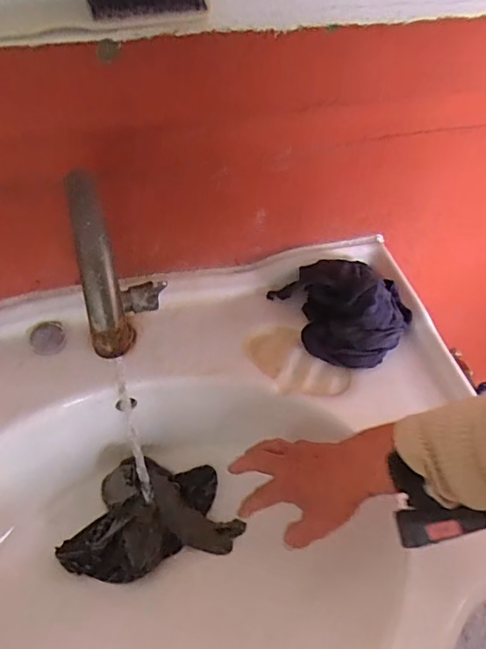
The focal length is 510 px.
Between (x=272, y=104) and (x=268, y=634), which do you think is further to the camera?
(x=268, y=634)

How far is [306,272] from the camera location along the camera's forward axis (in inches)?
24.59

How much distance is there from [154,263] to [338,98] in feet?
0.860

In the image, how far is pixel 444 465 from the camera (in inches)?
14.48

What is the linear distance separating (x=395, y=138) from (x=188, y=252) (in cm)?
25.1

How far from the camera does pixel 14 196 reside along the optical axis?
1.517 feet

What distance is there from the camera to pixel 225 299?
60.6cm

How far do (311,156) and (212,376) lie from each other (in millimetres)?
252

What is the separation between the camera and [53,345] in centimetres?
56.0

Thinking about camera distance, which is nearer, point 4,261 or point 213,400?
point 4,261

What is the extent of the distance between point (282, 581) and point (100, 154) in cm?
45.2

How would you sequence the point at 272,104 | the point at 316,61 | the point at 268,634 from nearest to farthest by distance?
the point at 316,61
the point at 272,104
the point at 268,634

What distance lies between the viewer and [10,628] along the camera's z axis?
1.494ft

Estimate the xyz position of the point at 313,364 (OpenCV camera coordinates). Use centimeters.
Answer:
(7.9, 4.4, 57.1)

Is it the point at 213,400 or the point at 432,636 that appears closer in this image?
the point at 432,636

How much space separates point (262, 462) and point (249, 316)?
0.562ft

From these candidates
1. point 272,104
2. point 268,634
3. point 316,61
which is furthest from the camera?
point 268,634

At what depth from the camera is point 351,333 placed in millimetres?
550

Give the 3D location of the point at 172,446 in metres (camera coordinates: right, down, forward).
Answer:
(-0.086, 0.148, 0.623)

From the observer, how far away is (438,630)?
408 mm

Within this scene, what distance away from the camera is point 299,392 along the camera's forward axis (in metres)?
0.549

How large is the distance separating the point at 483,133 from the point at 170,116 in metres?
0.355

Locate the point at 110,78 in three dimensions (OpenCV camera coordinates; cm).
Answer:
(-9.7, -18.0, 37.6)
